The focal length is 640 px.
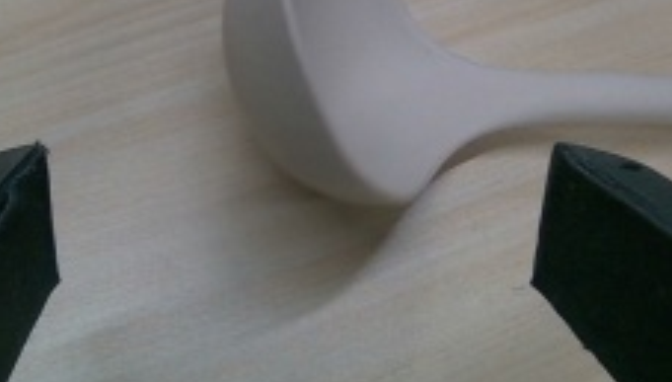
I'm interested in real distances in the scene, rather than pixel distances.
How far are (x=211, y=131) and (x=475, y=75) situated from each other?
75mm

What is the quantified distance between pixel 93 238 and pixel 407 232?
3.03 inches

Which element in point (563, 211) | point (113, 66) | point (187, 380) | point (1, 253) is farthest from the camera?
point (113, 66)

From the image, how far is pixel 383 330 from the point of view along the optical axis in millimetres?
157

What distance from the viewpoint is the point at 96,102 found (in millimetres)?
158

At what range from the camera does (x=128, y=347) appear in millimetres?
141

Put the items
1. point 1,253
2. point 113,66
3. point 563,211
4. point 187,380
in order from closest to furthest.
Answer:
1. point 1,253
2. point 563,211
3. point 187,380
4. point 113,66

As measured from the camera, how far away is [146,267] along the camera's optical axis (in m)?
0.148

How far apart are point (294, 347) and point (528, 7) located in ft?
0.416

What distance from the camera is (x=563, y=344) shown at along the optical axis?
0.167 m

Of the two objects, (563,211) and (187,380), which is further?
(187,380)

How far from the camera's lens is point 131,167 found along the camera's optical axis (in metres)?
0.155

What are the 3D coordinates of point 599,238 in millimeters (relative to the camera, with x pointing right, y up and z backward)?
(34, -6, -91)

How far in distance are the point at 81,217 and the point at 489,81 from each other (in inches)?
4.54

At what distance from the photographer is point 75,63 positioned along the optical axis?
0.161 m

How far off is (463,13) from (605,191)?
120mm

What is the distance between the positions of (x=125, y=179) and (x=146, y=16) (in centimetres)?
4.9

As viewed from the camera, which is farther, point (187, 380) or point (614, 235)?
point (187, 380)

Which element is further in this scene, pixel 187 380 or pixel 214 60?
pixel 214 60

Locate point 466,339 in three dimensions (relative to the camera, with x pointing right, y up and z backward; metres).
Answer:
(0.030, -0.034, -0.161)

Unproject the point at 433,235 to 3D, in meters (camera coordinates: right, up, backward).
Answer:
(0.024, -0.011, -0.169)

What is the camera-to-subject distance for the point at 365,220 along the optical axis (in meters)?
0.166

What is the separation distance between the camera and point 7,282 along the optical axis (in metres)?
0.079
